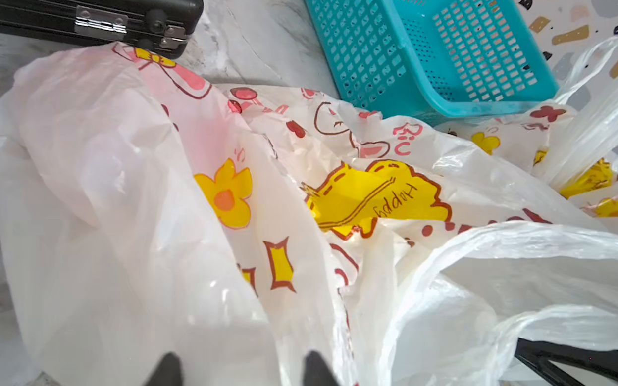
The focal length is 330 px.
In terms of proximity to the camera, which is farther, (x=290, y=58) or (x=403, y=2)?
(x=403, y=2)

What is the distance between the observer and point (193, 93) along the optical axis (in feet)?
0.60

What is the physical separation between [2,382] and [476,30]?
657 mm

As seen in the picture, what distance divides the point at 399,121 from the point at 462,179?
61 millimetres

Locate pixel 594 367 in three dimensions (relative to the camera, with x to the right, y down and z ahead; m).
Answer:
(0.165, 0.096, 0.238)

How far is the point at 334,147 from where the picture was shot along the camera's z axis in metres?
0.26

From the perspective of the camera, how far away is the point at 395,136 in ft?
0.84

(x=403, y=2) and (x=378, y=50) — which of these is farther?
(x=403, y=2)

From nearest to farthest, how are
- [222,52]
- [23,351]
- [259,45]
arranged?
1. [23,351]
2. [222,52]
3. [259,45]

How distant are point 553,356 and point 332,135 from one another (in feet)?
0.62

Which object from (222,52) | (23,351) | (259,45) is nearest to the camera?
(23,351)

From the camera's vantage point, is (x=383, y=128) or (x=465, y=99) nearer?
(x=383, y=128)

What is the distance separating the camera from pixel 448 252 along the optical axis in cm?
17.6

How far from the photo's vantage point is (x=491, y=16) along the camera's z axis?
0.54 m

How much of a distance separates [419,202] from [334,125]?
0.298ft

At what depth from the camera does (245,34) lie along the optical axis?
0.33 metres

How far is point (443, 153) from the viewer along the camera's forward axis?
0.24m

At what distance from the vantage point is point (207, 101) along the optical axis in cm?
18.7

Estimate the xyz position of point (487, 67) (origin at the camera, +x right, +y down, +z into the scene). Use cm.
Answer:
(25.8, -17.7, 55.3)

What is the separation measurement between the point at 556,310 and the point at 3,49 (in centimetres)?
35.5

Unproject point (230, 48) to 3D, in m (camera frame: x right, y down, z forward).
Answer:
(-0.077, -0.131, 0.308)

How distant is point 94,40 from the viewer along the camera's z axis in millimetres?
212

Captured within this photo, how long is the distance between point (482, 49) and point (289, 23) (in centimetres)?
32.9
